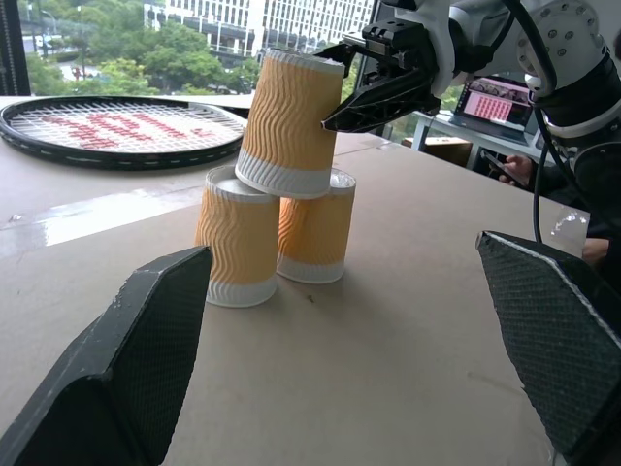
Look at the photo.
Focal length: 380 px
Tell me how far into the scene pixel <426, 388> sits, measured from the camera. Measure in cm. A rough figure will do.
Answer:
24 centimeters.
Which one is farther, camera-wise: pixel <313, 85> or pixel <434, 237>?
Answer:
Pixel <434, 237>.
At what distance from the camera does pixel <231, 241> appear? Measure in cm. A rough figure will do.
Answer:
25 centimeters.
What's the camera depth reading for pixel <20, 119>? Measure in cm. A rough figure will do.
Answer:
46 centimeters.
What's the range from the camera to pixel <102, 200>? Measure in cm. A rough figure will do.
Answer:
36 centimeters.
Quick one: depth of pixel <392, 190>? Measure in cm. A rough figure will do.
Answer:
54 centimeters.
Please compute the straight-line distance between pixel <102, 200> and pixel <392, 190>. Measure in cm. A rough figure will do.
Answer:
36 centimeters.
